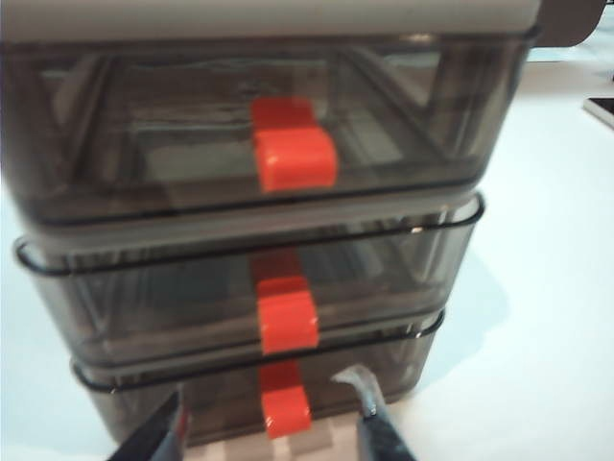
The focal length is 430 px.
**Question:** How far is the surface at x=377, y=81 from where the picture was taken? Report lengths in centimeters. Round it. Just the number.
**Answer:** 11

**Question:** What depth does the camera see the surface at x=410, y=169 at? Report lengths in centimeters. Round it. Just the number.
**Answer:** 12

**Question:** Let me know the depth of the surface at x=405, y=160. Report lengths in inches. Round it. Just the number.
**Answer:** 5

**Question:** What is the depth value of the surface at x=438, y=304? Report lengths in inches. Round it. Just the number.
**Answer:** 6

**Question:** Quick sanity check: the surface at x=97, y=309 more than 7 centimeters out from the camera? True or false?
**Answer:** true

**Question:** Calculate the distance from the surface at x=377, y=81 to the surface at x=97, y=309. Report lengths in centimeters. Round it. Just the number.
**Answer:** 10

